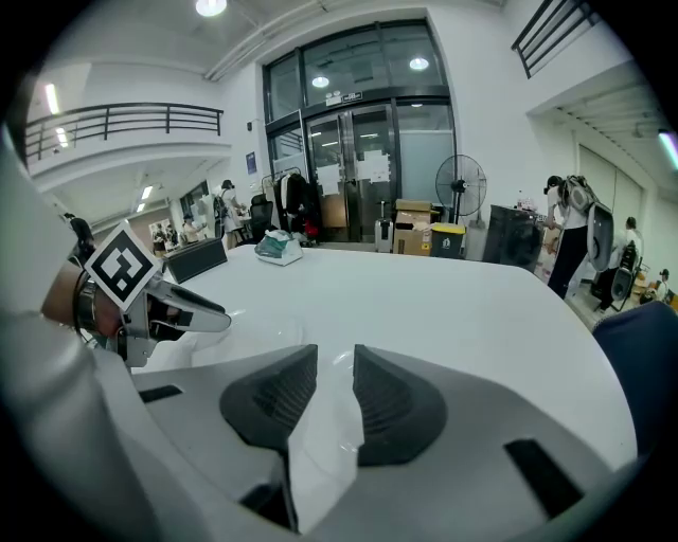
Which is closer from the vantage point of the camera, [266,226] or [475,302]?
[475,302]

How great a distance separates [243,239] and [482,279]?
340.1 cm

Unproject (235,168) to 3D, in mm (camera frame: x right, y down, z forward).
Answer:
(-2402, -2298, 2978)

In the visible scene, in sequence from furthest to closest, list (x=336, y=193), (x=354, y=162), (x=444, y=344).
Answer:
(x=336, y=193), (x=354, y=162), (x=444, y=344)

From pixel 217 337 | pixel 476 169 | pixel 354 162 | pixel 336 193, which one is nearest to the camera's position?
pixel 217 337

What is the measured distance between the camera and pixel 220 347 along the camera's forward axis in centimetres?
19.5

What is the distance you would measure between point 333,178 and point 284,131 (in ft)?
5.081

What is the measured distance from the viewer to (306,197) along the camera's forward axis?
261.6 centimetres

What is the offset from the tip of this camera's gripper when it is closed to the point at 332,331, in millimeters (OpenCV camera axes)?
(-3, 40, 116)

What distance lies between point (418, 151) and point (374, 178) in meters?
0.851

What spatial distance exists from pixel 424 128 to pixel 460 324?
3037 millimetres

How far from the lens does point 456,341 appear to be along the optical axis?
17.6cm

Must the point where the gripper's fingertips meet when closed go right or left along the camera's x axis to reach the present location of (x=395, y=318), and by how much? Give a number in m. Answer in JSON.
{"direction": "right", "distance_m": 0.095}

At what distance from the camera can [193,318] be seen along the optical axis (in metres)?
0.152

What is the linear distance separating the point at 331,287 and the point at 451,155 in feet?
9.659

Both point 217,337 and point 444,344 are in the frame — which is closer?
point 444,344

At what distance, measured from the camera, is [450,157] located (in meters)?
1.780

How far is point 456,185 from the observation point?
5.331ft

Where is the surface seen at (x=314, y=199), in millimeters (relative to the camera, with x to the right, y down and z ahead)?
(-479, -1297, 2881)

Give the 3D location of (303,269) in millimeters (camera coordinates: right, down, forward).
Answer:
(-97, 5, 428)

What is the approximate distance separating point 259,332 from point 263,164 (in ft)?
12.085

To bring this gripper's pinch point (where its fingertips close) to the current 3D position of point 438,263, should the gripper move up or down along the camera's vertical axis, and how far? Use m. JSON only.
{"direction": "up", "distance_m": 0.066}

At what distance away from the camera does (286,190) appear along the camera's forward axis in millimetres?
2466

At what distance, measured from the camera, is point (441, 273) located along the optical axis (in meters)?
0.342

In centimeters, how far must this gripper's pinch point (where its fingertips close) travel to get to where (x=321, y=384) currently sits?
8.8

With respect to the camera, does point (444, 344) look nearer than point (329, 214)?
Yes

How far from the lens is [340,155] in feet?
8.180
